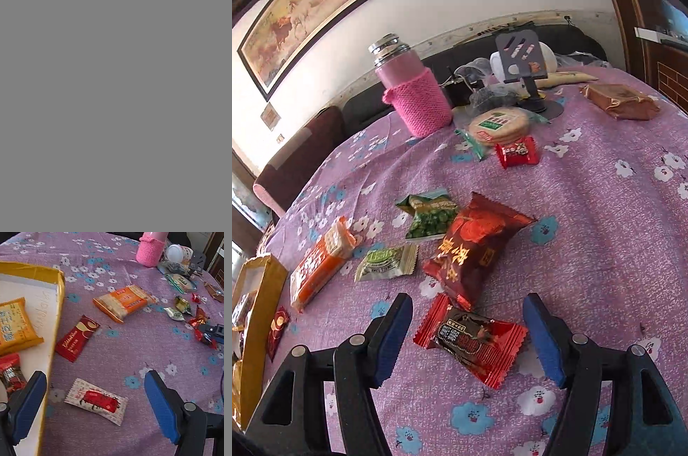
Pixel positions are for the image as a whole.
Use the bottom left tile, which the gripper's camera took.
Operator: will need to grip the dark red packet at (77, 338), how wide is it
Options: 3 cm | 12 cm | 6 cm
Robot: 3 cm
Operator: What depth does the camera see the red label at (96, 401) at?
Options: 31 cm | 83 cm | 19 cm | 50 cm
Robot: 19 cm
